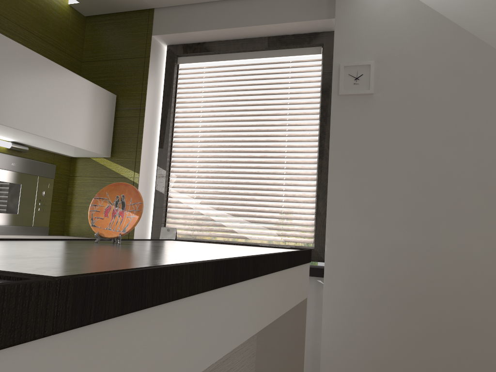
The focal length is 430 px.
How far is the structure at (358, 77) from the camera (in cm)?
233.8
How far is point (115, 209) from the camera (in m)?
1.307
